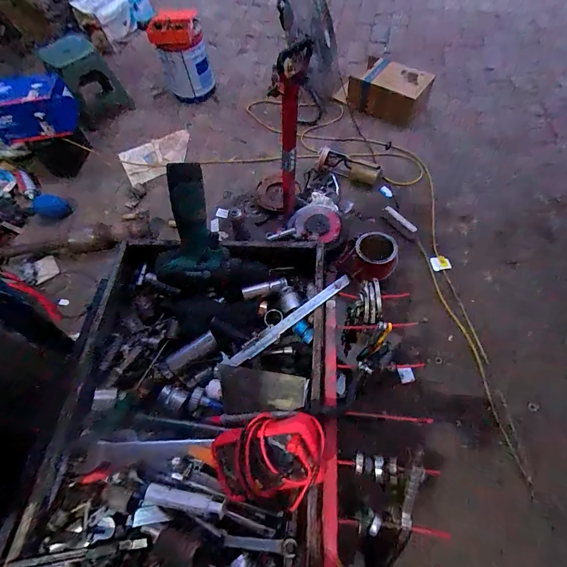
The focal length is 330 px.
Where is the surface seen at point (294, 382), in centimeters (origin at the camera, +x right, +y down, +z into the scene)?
(1.5, 12.5, 42.5)

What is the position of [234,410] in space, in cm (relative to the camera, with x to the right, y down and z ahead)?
(-6.6, 17.0, 45.5)

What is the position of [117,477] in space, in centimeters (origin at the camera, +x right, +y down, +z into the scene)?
(-21.7, 25.4, 45.2)

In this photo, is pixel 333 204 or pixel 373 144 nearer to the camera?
pixel 333 204

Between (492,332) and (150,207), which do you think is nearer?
(492,332)

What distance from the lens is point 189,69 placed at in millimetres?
1785

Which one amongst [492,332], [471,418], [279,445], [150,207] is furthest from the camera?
[150,207]

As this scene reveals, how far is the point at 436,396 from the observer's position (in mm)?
1175

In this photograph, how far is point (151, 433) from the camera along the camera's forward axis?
1.524 feet

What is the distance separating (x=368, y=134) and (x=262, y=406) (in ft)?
5.414

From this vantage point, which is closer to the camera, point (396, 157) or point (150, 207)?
point (150, 207)

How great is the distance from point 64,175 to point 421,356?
1.878m

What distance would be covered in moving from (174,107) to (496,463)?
7.641 feet

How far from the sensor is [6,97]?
1.428 m

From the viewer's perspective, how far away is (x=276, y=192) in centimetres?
154.5

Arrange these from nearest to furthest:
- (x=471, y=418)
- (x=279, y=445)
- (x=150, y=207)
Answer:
(x=279, y=445) → (x=471, y=418) → (x=150, y=207)

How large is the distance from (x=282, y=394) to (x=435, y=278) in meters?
1.132

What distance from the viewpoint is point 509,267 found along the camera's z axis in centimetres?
134.8

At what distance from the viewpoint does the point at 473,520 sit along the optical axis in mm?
1028

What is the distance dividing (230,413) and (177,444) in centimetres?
7.8

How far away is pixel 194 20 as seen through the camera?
164.1cm

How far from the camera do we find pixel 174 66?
1.781 m

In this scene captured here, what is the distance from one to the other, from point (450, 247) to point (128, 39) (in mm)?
2335
